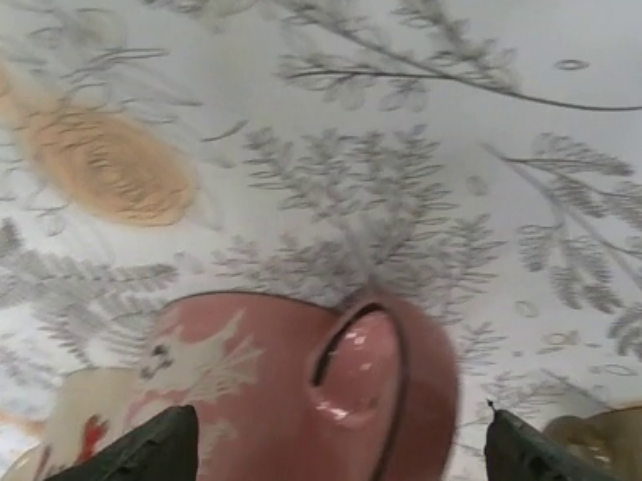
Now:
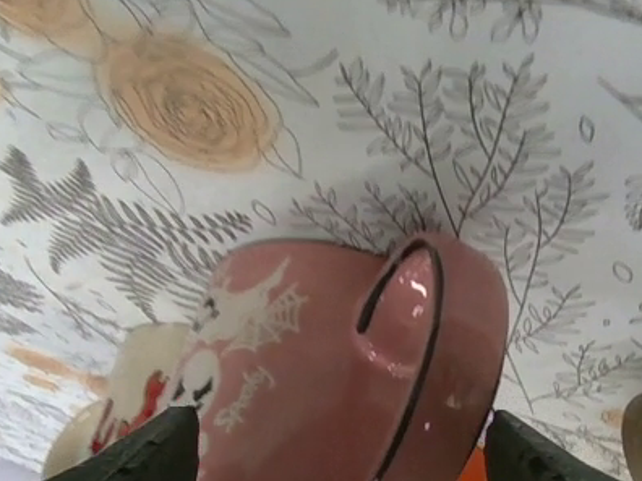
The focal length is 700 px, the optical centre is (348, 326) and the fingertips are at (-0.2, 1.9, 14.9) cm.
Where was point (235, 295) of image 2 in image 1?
[188, 345]
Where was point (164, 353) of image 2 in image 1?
[103, 398]
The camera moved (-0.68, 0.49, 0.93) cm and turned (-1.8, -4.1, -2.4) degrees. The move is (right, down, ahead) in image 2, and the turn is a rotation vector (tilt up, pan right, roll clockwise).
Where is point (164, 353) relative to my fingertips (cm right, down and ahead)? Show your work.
Same point in image 1: (103, 398)
Lens distortion: small
Without the rotation = (103, 398) rotated by (1.8, 4.1, 2.4) degrees = (156, 365)
Shift in y = 365 - 353 = 12 px
Pixels from centre = 365 - 326 = 39 px
Depth = (focal length * move down - pixels from centre * move ahead) / shift = (700 * 0.49 - 39 * 0.93) / 12 = (343 - 36.27) / 12 = 306.73 / 12 = 25.6 cm
Right of the camera = (x - centre x) * depth / focal length = (164 - 348) * 25.6 / 700 = -6.7 cm
Down from the camera = (y - centre y) * depth / focal length = (353 - 326) * 25.6 / 700 = 1.0 cm
Offset = (right, down, depth) - fingertips = (-6.7, 1.0, 25.6) - (-0.2, 1.9, 14.9) = (-6.5, -0.9, 10.7) cm
Between the fingers? no
